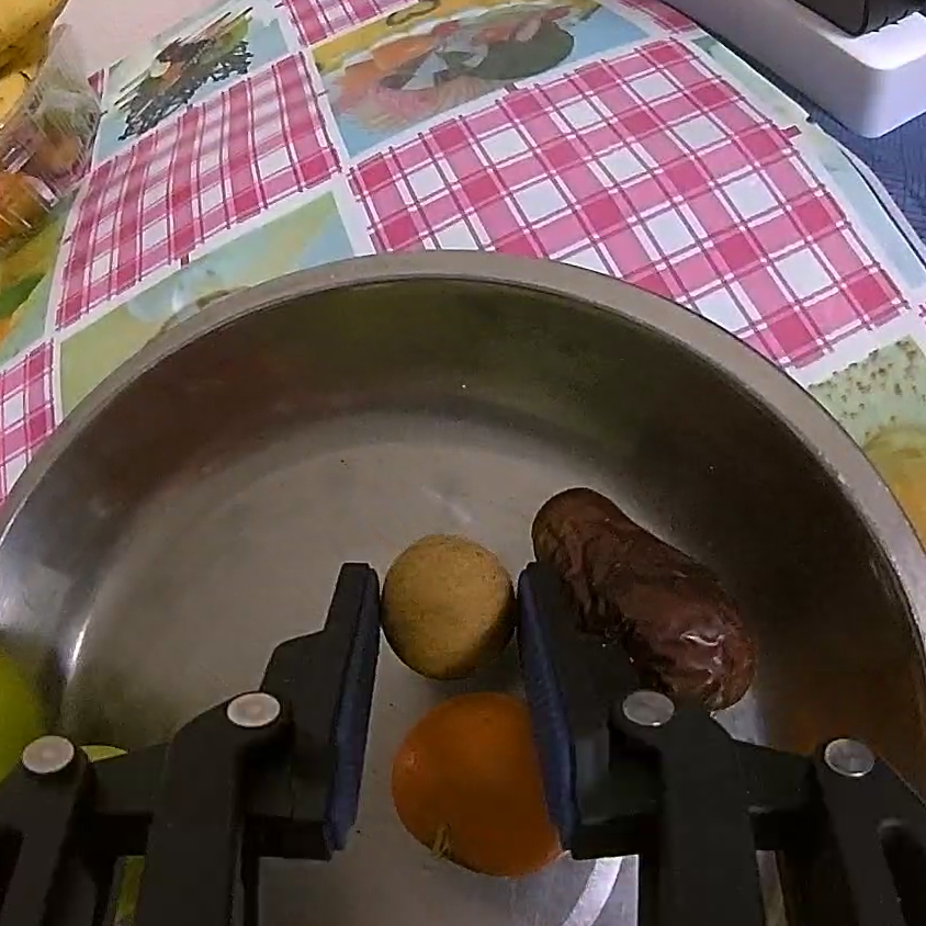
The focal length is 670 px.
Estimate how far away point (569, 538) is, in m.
0.122
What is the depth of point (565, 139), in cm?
18.6
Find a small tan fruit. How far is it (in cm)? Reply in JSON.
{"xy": [447, 609], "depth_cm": 11.1}
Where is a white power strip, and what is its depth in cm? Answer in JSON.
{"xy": [806, 14], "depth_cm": 16.3}
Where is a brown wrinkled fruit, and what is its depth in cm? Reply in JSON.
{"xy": [647, 612], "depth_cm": 10.1}
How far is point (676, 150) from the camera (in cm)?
17.2
